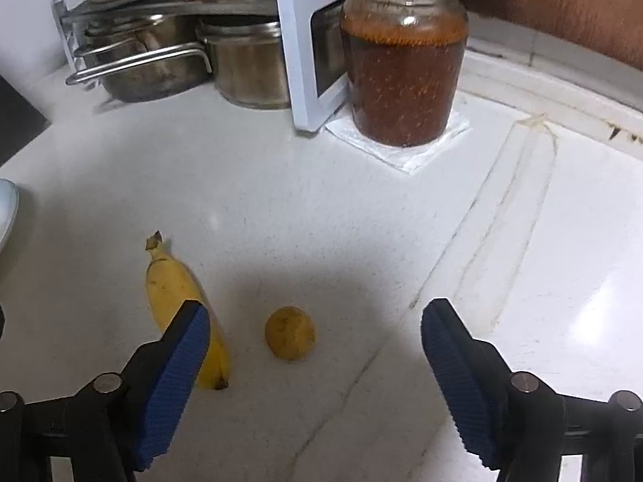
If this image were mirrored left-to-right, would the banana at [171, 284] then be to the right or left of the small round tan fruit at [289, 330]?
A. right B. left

A. right

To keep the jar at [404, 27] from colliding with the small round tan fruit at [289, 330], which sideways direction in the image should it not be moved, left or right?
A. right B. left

B. left

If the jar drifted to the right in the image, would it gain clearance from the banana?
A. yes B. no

A. yes

